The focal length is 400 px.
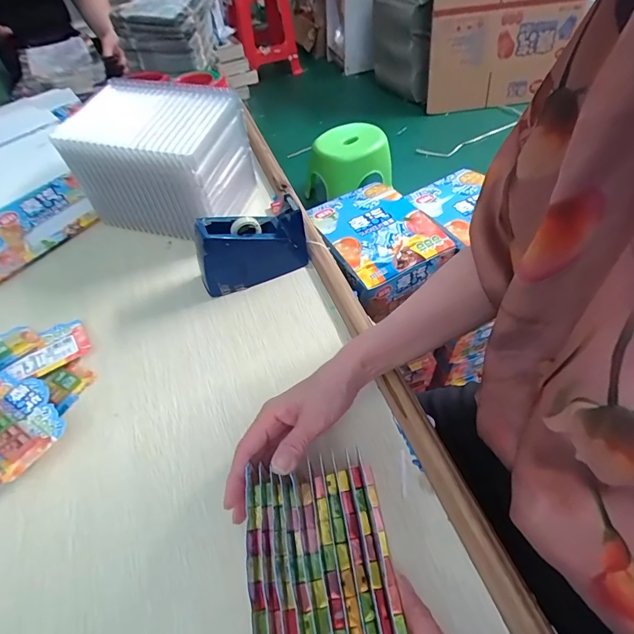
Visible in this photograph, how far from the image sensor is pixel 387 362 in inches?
14.78

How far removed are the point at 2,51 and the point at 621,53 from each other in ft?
4.04

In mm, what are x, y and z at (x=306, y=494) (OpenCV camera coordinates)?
(-8, 146, 328)

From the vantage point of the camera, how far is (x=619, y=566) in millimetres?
203

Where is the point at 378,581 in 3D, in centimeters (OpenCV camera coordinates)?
(4.4, 19.0, 28.8)

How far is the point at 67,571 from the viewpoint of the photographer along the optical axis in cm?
33.2

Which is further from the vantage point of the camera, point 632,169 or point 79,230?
point 79,230

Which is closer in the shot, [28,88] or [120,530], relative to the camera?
[120,530]

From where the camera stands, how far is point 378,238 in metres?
0.58

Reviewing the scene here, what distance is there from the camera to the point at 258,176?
25.27 inches

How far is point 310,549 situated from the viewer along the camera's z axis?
0.30 m

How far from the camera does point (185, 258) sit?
559 mm

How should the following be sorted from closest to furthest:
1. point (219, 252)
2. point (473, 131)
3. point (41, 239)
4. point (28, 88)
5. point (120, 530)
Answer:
point (120, 530) → point (219, 252) → point (41, 239) → point (28, 88) → point (473, 131)

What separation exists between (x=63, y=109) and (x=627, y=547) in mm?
901

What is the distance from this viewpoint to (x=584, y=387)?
0.656 ft

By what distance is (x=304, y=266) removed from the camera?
53.6cm

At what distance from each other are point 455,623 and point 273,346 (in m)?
0.29

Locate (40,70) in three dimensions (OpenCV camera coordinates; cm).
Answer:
(-53.2, -47.5, 77.1)

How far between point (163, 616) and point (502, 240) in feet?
1.39

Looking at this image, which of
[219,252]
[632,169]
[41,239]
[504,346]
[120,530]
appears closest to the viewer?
[632,169]

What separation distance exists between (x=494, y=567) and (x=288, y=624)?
0.528ft

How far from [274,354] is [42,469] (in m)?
0.25

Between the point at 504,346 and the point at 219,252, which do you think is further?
the point at 219,252
